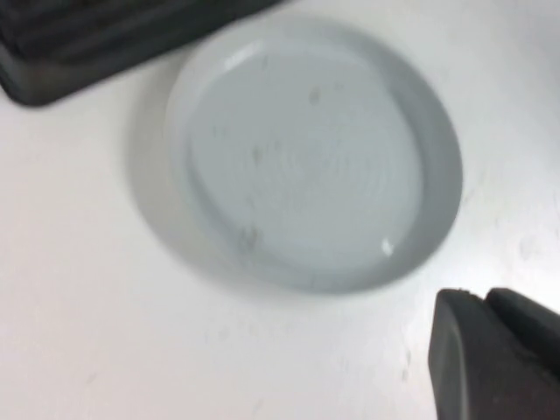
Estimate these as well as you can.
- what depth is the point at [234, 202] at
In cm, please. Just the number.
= 35
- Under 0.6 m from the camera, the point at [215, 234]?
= yes
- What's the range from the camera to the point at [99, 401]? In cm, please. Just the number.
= 30
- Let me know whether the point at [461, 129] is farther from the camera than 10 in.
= yes
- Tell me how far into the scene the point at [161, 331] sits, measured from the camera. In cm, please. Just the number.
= 32
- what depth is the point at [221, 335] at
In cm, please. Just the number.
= 32
